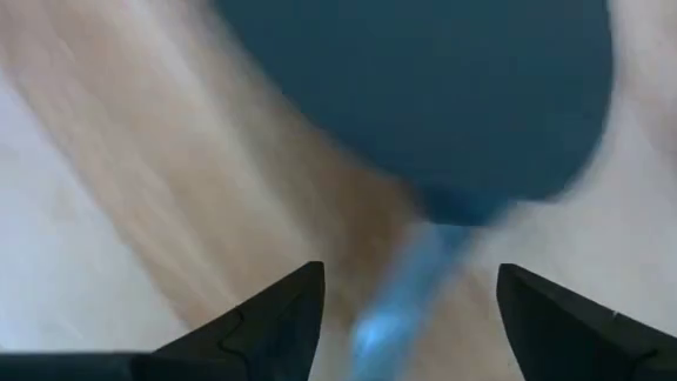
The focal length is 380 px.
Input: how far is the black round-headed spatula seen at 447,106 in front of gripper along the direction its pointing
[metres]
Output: Approx. 0.017 metres
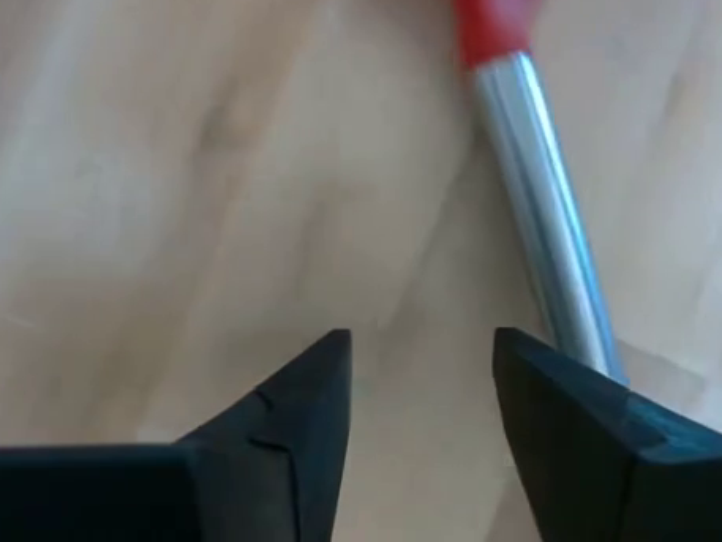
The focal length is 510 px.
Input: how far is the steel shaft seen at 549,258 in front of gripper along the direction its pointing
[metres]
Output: Approx. 0.014 metres
